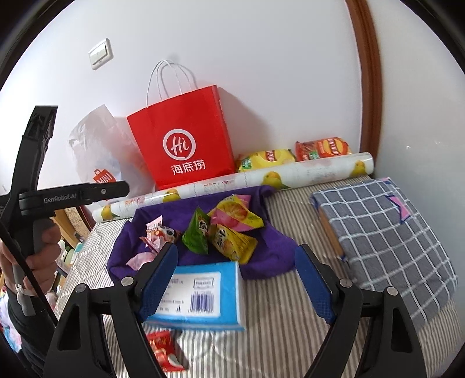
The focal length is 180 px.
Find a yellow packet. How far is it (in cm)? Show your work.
Position in the image: (238, 247)
Opposite edges: (208, 235), (252, 253)
Size in pixels = √((252 - 208)² + (253 - 235)²) = 48 px
Real size ≈ 8.3 cm
Distance from the camera = focal length × real size / size in pixels = 180 × 8.3 / 48 = 31.1 cm
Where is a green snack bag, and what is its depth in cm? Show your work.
Position in the image: (194, 238)
Opposite edges: (194, 252), (197, 207)
Size in pixels = √((197 - 194)² + (252 - 207)²) = 45 px
Real size ≈ 8.5 cm
Distance from the camera = focal length × real size / size in pixels = 180 × 8.5 / 45 = 34.0 cm
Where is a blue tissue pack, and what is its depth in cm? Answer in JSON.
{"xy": [202, 297], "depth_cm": 19.5}
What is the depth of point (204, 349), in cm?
17.9
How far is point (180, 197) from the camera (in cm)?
42.5
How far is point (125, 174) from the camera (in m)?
0.427
